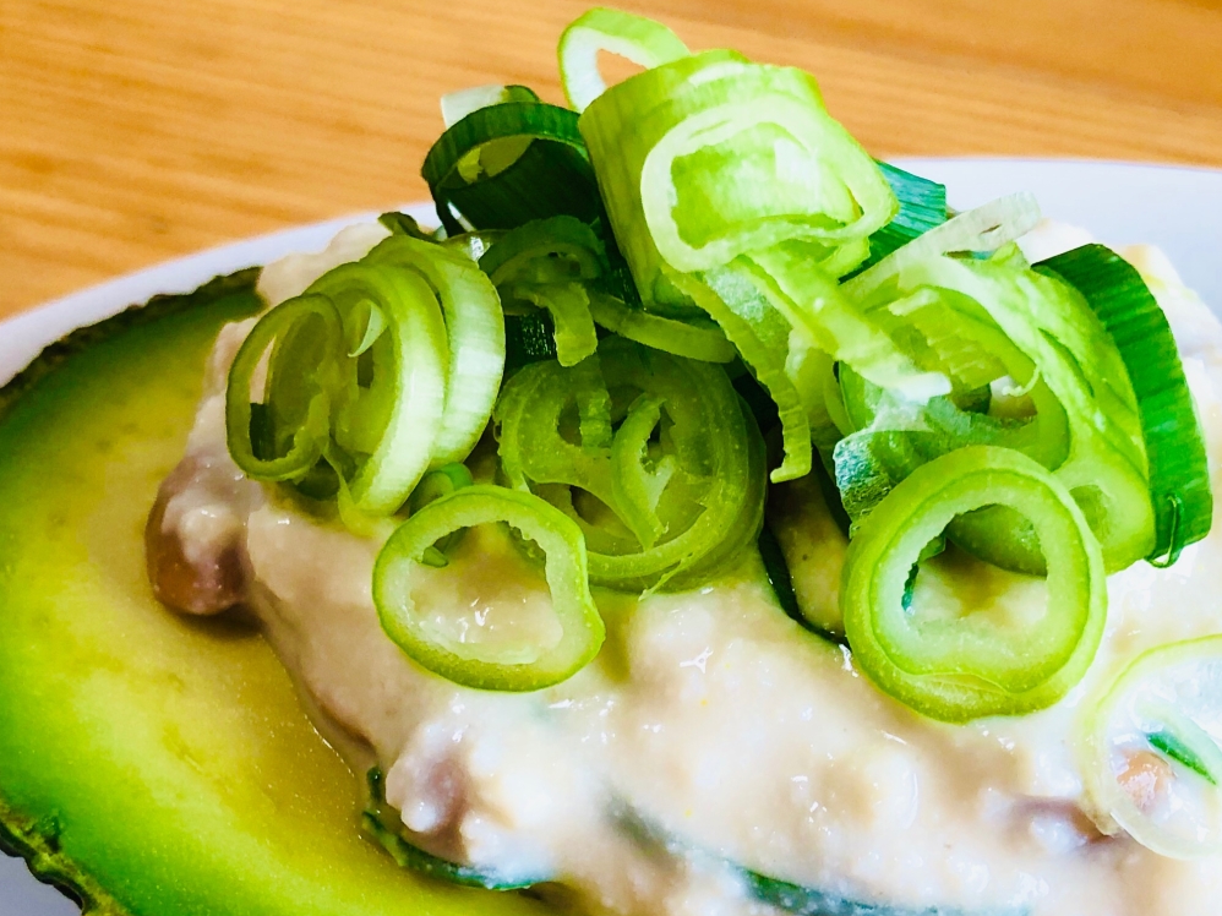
**Question:** The mashed tofu — depth, in centimetres? Roughly is fine. Return JSON.
**Answer:** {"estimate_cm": 14}

**Question:** Tell me how far into the scene the chopped leek slice at x=1151, y=391 sits, measured from the camera. Give it in centimetres. Roughly is fine. Return JSON.
**Answer:** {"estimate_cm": 15}

